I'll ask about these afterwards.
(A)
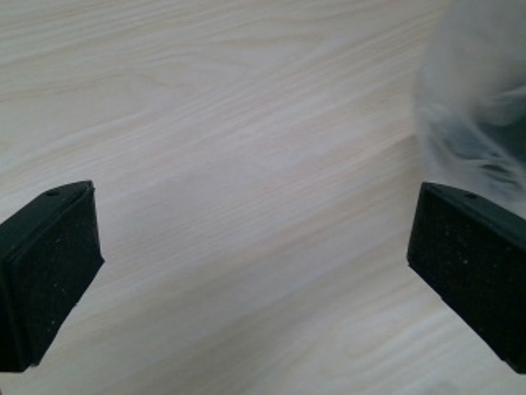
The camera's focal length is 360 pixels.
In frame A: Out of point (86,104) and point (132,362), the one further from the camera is point (86,104).
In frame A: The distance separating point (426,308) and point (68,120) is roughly twenty-one centimetres.
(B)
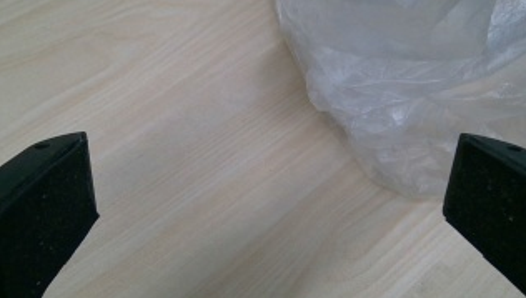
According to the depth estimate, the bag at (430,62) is twenty-three centimetres from the camera.
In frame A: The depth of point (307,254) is eighteen centimetres.
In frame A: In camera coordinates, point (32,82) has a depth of nineteen centimetres.
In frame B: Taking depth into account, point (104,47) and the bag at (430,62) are twenty centimetres apart.
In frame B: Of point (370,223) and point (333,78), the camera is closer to point (370,223).
